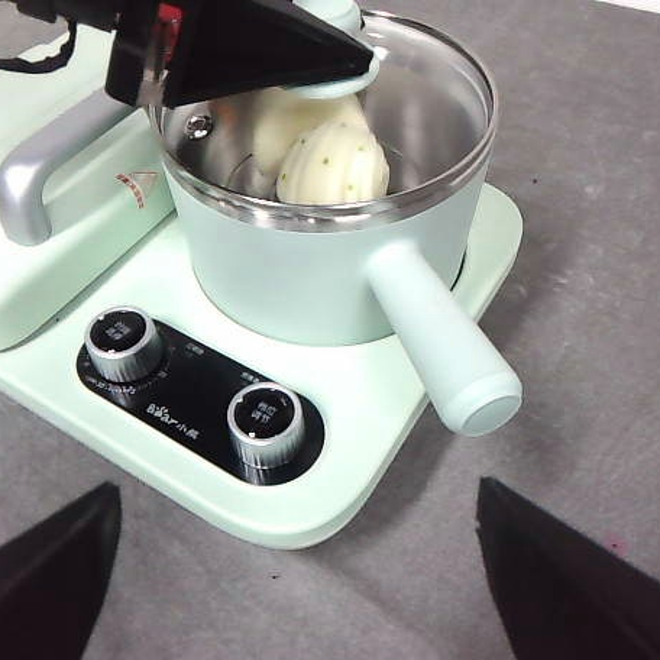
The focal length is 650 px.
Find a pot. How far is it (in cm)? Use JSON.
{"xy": [349, 274], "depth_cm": 28.5}
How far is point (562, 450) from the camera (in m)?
0.349
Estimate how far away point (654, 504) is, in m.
0.329
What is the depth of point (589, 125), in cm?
52.1
